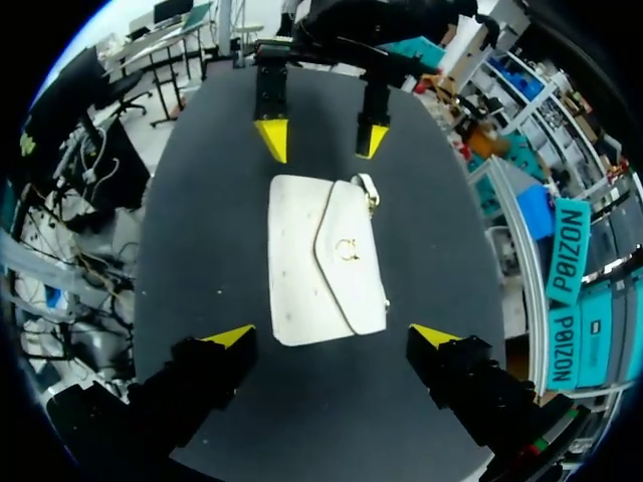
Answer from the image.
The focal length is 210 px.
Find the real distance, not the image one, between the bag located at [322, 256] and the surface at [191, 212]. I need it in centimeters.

21.2 centimeters.

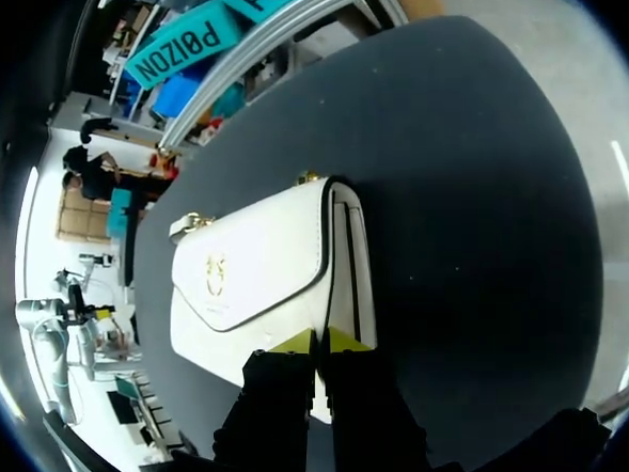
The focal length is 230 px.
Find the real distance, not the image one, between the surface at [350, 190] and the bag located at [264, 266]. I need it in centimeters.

6.8 centimeters.

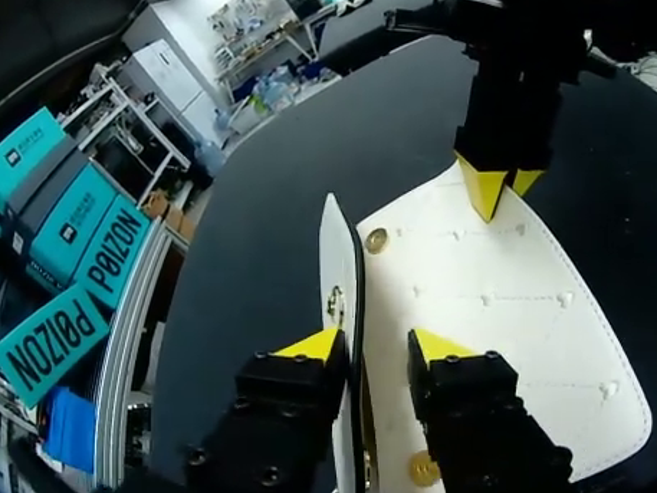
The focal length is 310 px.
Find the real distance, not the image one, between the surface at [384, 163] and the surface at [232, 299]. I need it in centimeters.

24.1 centimeters.

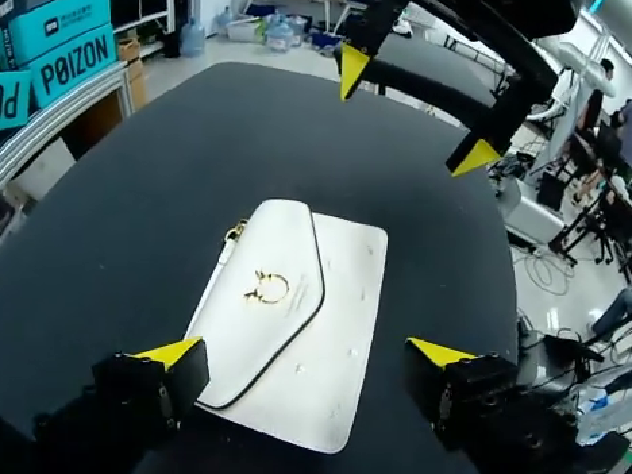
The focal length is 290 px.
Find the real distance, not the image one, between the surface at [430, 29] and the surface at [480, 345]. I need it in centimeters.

444.1 centimeters.

